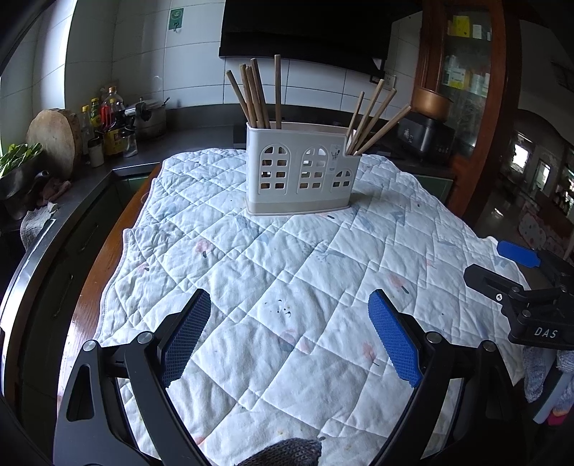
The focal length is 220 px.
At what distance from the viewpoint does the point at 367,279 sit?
27.3cm

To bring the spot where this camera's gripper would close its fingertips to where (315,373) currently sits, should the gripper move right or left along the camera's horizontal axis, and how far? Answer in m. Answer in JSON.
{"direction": "right", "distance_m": 0.024}

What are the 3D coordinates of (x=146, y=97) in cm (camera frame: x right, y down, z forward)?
(-75.1, -70.5, 82.0)

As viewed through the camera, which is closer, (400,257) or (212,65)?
(400,257)

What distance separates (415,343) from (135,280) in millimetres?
296

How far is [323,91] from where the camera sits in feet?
3.422

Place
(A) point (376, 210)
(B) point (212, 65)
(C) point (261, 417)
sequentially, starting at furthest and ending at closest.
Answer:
(B) point (212, 65)
(A) point (376, 210)
(C) point (261, 417)

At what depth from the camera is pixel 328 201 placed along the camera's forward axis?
1.276 feet

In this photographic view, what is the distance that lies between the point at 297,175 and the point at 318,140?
0.210 feet

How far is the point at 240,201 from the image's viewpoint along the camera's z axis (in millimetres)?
393

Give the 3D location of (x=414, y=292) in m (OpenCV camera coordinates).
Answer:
(0.171, 0.082, 0.259)

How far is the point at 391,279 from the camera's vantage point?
275 millimetres

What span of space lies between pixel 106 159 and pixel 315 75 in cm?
109.1

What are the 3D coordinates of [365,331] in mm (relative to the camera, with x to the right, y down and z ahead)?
(81, 108, 211)

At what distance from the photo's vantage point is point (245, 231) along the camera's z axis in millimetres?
328

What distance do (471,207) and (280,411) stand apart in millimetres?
1317

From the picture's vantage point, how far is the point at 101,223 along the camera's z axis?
50.0 centimetres

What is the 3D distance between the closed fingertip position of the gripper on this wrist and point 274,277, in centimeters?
13.6

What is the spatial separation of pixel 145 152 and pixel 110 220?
11.75 inches

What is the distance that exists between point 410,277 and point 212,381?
0.929 ft

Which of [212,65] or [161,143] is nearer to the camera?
[161,143]

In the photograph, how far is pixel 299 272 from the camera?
27.3 centimetres

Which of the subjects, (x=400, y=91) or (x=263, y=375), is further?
(x=400, y=91)

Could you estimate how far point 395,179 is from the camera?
0.581 metres

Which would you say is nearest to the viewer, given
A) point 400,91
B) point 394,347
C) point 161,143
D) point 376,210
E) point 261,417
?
point 394,347

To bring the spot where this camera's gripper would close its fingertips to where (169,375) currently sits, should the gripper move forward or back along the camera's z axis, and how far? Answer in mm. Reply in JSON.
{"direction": "back", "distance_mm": 73}

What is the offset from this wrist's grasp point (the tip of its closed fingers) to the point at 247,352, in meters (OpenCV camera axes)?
(-0.039, 0.079, 0.054)
